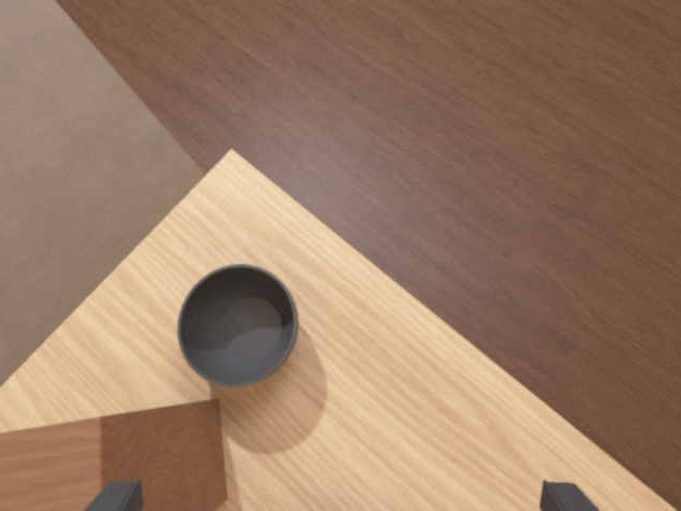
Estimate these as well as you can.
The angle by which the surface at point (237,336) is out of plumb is 90 degrees.
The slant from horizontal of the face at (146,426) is 90 degrees.
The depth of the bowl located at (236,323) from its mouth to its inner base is 4 cm.
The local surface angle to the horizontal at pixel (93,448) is 1 degree.
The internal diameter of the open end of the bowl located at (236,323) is 9 cm.
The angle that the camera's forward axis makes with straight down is 16 degrees.
